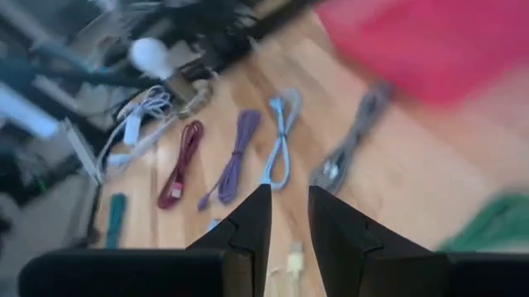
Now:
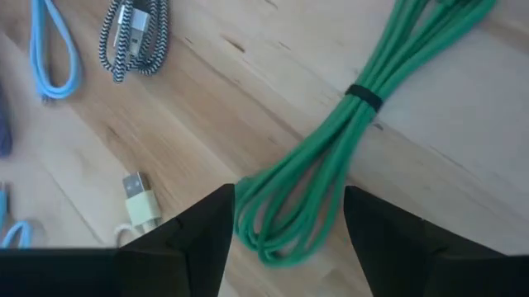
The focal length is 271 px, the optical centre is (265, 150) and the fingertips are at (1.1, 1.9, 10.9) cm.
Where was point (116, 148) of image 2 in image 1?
[291, 225]
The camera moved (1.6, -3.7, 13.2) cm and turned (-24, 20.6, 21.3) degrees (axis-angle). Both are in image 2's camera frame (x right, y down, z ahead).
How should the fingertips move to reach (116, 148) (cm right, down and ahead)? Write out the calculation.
In image 1: (291, 225)
Lens distortion: small
Without the rotation = (291, 225) rotated by (24, -20.6, -21.3) degrees = (198, 115)
Shift in x = 198 - 116 = 82 px
Pixels from centre = 198 - 265 = -67 px
Depth = (focal length × move right - pixels from centre × move ahead) / shift = (271 × 1.6 - (-67) × 13.2) / 82 = (433.6 - (-884.4)) / 82 = 1318 / 82 = 16.1 cm
Right of the camera = (x - centre x) × depth / focal length = (116 - 265) × 16.1 / 271 = -8.9 cm
Down from the camera = (y - centre y) × depth / focal length = (148 - 150) × 16.1 / 271 = -0.1 cm
From the fingertips = (right, down, depth) - fingertips = (-8.9, -0.1, 16.1) - (1.1, 1.9, 10.9) = (-10.0, -2.0, 5.2) cm
Between the fingers? no
